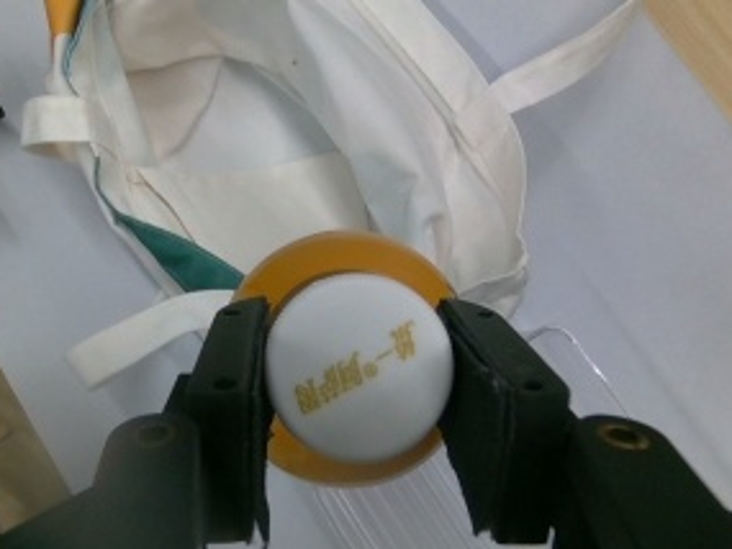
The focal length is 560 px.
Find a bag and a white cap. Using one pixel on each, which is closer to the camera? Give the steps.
Bag: pixel (263, 121), depth ≈ 37.5 cm
White cap: pixel (358, 347), depth ≈ 8.8 cm
Compare the depths: 8.8 < 37.5
Answer: white cap
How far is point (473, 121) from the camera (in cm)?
32.6
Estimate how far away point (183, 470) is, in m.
0.063
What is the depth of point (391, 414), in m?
0.087
